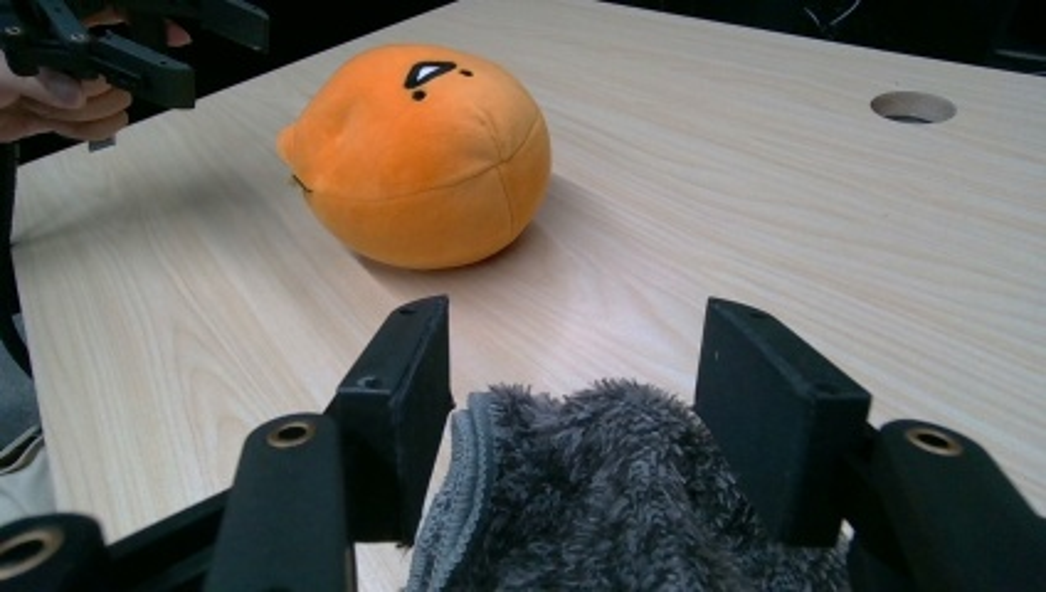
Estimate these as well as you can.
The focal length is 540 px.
### I'm wondering whether the orange plush at (415, 146) is less wide than 230 mm.
yes

### The grey cloth at (590, 499) or the orange plush at (415, 146): which one is farther away from the camera?
the orange plush

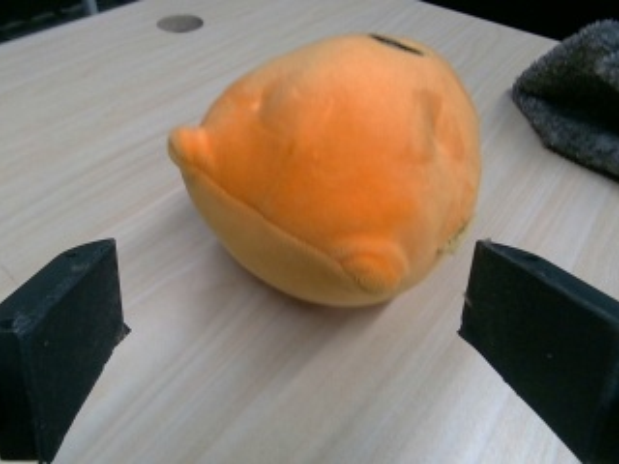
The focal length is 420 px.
### I'm wondering whether the orange plush toy at (327, 159) is less wide than 270 mm.
yes

### The orange plush toy at (327, 159) or the grey fuzzy cloth at (589, 91): which one is farther away from the camera?
the grey fuzzy cloth

